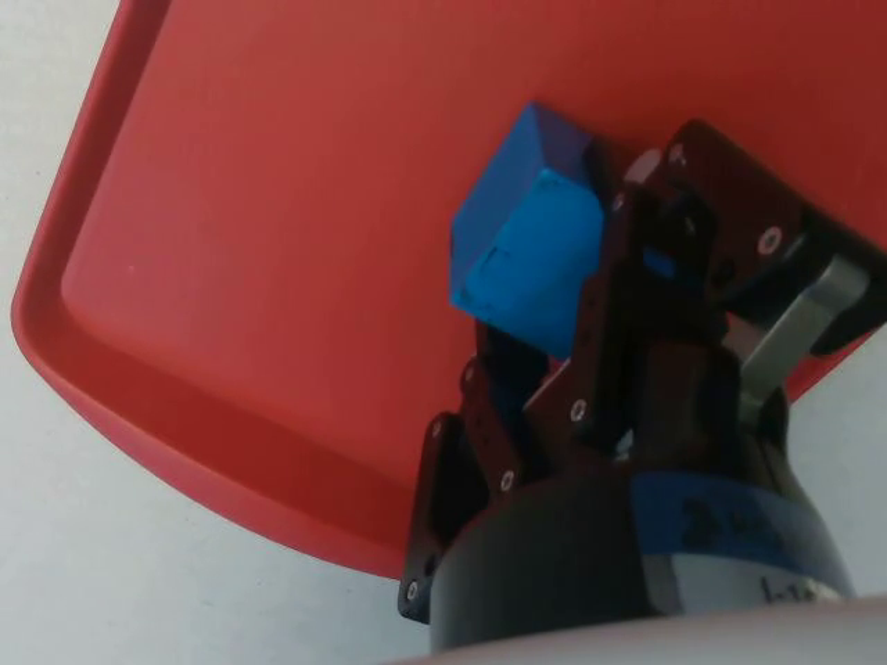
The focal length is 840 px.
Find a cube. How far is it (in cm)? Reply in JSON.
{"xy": [534, 250], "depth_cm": 23.1}
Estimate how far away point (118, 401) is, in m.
0.322
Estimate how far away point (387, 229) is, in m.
0.290
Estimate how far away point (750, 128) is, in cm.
26.1
